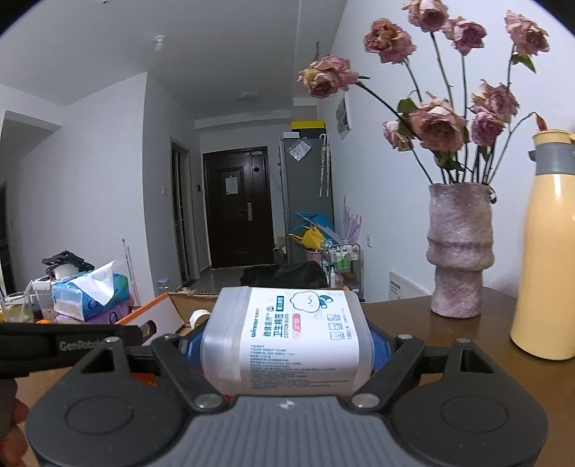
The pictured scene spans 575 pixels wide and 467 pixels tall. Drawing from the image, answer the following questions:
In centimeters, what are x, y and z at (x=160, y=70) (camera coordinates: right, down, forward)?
(-146.6, -216.2, 222.6)

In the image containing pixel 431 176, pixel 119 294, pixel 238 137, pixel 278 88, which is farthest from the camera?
pixel 238 137

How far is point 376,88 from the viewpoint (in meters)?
1.275

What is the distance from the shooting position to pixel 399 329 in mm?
415

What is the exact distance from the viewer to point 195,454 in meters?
0.038

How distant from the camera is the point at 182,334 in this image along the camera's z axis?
44.4cm

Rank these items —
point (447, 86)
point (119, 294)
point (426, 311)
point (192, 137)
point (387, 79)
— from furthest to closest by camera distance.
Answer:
point (192, 137) → point (387, 79) → point (426, 311) → point (119, 294) → point (447, 86)

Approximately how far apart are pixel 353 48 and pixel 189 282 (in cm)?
350.2

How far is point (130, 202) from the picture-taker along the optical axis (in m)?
2.404

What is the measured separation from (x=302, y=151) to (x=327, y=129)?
40.3 cm

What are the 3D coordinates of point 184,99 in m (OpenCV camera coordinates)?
(-1.525, -2.342, 3.196)

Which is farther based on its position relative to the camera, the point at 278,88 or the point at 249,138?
the point at 249,138

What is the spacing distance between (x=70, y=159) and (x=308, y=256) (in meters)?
3.103

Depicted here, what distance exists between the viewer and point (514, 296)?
505 mm

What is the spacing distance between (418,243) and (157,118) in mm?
3123

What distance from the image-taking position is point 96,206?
2364 millimetres

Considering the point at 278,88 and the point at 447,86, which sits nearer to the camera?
the point at 447,86

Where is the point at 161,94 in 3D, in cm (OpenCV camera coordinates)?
(-161.1, -208.4, 262.6)

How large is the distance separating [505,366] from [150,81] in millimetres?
3537

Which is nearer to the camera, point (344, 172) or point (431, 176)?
point (431, 176)

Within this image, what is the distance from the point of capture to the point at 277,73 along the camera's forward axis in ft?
9.275

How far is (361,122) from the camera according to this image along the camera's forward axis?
5.412 feet

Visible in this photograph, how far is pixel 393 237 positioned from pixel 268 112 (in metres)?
3.815
